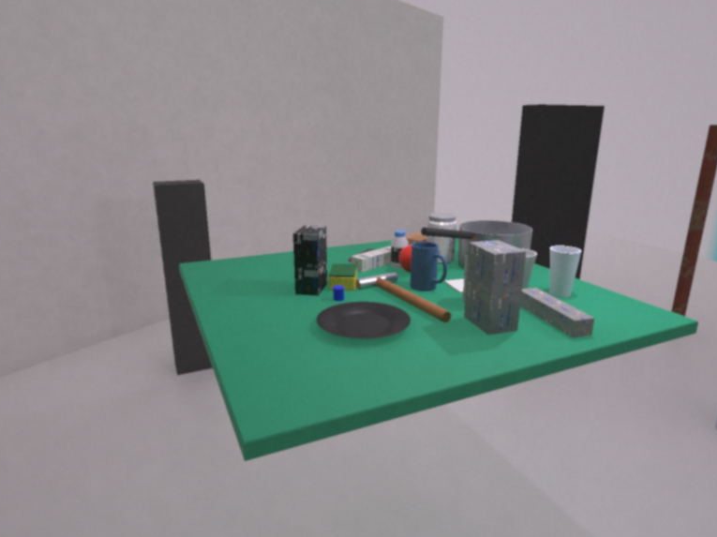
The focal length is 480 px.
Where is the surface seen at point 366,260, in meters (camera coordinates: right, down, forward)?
(0.023, -0.023, 1.331)

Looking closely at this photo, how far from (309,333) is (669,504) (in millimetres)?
1623

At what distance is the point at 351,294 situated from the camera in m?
1.16

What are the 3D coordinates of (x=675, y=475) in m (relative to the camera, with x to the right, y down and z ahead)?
(1.241, 0.812, 1.870)

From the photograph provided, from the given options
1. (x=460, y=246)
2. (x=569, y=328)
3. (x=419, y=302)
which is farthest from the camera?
(x=460, y=246)

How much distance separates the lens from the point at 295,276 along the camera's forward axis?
114.2 cm

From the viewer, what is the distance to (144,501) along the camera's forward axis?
1743 mm

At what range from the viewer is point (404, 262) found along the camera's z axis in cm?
129.1

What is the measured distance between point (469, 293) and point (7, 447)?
2.12 metres

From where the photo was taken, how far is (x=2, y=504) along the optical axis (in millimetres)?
1731

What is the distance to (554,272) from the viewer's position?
1134 millimetres

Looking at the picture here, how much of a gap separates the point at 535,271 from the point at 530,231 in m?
0.12

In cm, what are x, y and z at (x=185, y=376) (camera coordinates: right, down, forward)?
(-94.0, 58.5, 259.8)

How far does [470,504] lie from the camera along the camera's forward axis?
1.73 meters

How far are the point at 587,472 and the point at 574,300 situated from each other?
3.705 feet

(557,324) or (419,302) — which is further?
(419,302)

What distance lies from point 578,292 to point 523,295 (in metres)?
0.20

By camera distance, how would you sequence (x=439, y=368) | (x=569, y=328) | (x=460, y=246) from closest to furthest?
(x=439, y=368) → (x=569, y=328) → (x=460, y=246)

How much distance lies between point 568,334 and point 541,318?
8.5 centimetres

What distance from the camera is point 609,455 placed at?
6.498ft

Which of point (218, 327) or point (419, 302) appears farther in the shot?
point (419, 302)

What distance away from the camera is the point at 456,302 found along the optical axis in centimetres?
110.9

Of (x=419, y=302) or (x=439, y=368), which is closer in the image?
(x=439, y=368)
